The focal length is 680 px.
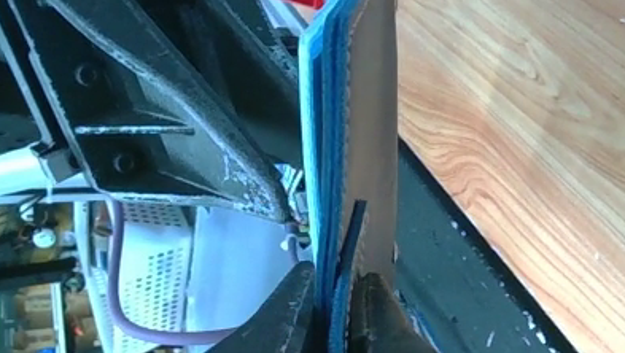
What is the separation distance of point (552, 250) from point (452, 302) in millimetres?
84

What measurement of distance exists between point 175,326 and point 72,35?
818 mm

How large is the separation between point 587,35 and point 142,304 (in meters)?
0.79

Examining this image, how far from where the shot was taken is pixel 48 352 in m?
4.34

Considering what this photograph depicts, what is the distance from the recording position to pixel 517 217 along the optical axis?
0.961ft

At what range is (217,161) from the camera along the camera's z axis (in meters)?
0.19

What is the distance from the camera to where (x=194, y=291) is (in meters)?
0.93

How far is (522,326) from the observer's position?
29.1cm

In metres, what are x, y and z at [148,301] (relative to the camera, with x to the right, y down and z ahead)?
(-0.217, 0.168, 0.929)

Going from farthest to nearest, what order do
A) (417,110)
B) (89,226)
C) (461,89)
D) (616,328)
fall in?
(89,226), (417,110), (461,89), (616,328)

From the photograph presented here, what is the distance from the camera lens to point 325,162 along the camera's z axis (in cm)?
11.1

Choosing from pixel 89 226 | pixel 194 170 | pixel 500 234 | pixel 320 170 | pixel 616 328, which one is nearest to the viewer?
pixel 320 170

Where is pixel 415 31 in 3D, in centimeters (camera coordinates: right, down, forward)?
(5.7, -7.9, 37.1)

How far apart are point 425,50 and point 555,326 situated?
163mm

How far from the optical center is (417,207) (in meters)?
0.37

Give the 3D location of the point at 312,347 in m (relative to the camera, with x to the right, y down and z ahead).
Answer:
(0.000, 0.025, 0.100)

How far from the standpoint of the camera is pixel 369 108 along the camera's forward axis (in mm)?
134

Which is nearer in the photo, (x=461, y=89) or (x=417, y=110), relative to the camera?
(x=461, y=89)

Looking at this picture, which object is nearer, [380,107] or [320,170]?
[320,170]

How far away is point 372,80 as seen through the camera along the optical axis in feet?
0.44

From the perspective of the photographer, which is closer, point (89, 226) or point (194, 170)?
point (194, 170)

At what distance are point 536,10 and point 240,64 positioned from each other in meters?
0.14

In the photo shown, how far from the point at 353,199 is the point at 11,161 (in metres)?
0.38
